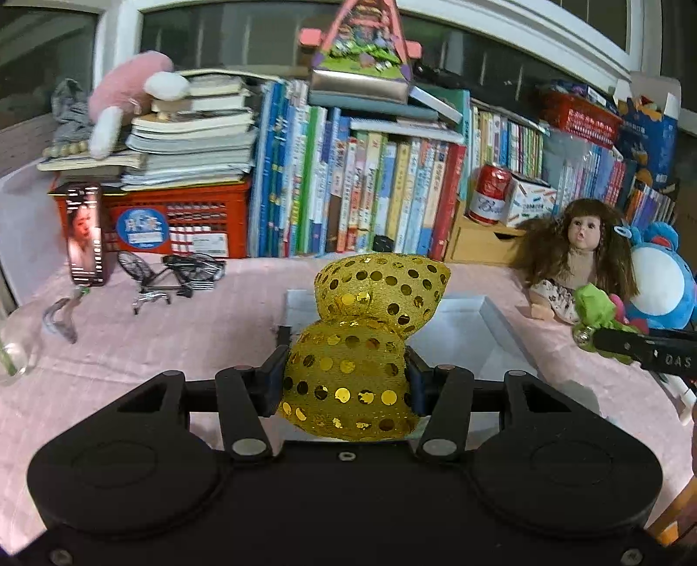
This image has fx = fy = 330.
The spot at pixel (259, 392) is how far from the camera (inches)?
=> 3.9 inches
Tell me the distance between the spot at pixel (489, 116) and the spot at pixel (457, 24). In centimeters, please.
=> 25.1 centimeters
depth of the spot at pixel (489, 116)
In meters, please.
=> 0.538 meters
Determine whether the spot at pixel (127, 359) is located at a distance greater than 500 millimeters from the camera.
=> Nope
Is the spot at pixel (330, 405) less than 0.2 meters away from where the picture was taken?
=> Yep
